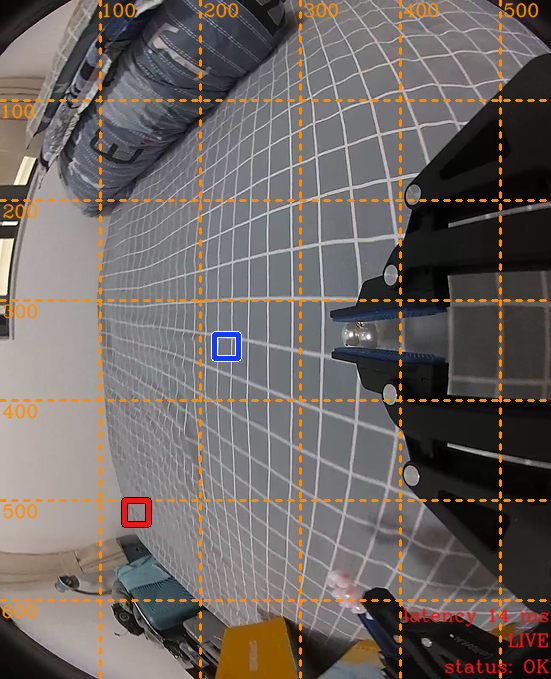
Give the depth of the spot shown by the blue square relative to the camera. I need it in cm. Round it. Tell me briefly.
About 35 centimeters.
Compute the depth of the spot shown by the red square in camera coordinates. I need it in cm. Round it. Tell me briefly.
Somewhere near 74 centimeters.
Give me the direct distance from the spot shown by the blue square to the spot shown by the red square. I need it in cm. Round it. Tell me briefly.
Around 93 centimeters.
